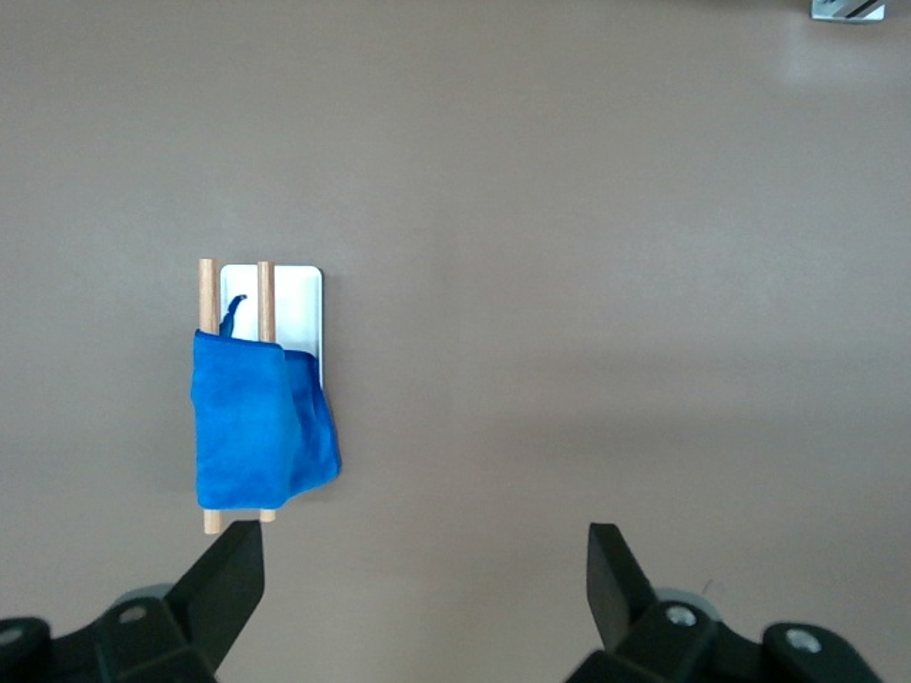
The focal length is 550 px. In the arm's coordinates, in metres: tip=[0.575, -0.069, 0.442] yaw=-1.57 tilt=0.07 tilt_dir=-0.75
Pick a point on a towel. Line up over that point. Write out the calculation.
Towel: at (266, 444)
Where the gripper would land: (431, 390)
Error right in the image ~ -0.150 m
Error up in the image ~ -0.035 m
Image right, in the arm's axes = (cos(yaw), sin(yaw)) = (cos(-1.57), sin(-1.57)) = (0.001, -1.000)
Image up, in the arm's axes = (-sin(yaw), cos(yaw)) = (1.000, 0.001)
Move = error right * image right + error up * image up = -0.150 * (0.001, -1.000) + (-0.035) * (1.000, 0.001) = (-0.035, 0.150) m
New position = tip + move = (0.575, -0.069) + (-0.035, 0.150) = (0.540, 0.081) m
Length of the move = sqrt((-0.035)**2 + 0.150**2) = 0.154 m
Lined up already (within 0.02 m)? 0.154 >= 0.02, so no
